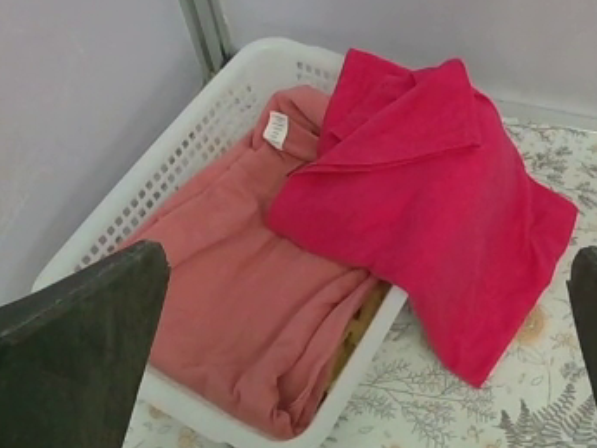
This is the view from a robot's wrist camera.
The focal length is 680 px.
Is the red cloth located at (416, 192) still farther away than 17 centimetres along the line the tool tip is pointing?
yep
Which way should the end effector shift to line up with the red cloth located at (416, 192), left or right?
right
